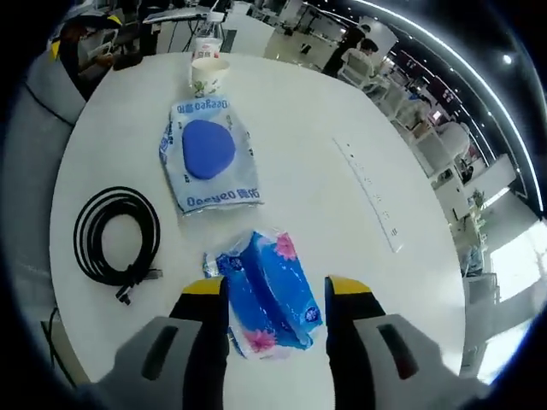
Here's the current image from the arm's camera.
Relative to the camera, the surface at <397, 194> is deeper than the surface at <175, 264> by 240 mm.
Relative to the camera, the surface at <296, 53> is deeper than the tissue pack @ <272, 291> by 3190 mm.
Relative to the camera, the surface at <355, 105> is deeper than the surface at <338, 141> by 201 mm.
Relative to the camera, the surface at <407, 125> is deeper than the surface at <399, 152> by 1113 mm.
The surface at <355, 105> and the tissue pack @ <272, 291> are 713 mm apart.
